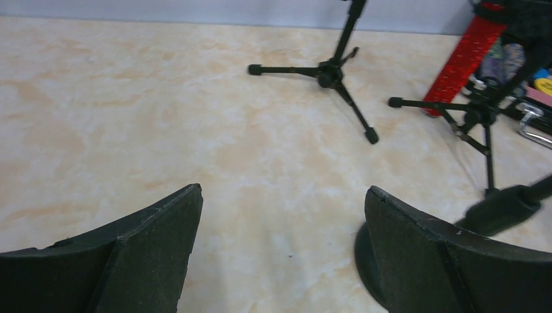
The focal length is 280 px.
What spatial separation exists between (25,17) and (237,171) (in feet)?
1.34

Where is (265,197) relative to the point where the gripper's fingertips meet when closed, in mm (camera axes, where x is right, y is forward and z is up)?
(-16, 163, -26)

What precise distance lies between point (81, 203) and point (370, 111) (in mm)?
384

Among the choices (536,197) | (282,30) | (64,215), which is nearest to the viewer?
(536,197)

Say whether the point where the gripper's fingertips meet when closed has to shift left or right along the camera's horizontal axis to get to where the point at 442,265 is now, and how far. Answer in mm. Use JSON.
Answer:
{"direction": "right", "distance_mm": 44}

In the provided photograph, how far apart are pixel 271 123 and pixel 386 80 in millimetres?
238

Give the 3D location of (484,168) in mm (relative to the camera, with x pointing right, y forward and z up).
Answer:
(293, 400, -17)

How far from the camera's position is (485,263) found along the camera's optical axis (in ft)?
0.20

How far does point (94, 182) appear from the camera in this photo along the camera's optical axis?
0.29 m

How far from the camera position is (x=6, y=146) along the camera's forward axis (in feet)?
0.96

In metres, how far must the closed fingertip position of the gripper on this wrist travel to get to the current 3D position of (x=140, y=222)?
0.07

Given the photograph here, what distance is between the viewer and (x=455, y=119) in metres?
0.45

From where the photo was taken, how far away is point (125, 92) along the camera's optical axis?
36.5 centimetres

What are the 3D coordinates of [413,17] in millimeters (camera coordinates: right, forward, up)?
(292, 614, 305)

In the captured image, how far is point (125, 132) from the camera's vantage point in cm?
33.0

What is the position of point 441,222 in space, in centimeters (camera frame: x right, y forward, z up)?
(5.4, 9.4, -2.2)

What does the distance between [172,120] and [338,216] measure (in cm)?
23.3

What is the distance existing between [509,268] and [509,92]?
0.39 metres

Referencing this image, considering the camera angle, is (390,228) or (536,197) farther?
(536,197)

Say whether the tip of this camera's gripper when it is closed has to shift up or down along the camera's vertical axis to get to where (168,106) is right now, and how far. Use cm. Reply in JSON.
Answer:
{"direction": "up", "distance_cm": 8.4}

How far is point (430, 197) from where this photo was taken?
352 millimetres

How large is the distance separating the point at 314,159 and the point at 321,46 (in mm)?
255

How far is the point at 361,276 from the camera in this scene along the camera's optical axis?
0.28m

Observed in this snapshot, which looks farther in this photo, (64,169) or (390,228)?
(64,169)

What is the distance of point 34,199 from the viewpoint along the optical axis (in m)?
0.27

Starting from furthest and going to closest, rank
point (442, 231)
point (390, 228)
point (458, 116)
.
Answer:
point (458, 116)
point (390, 228)
point (442, 231)

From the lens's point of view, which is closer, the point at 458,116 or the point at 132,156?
the point at 132,156
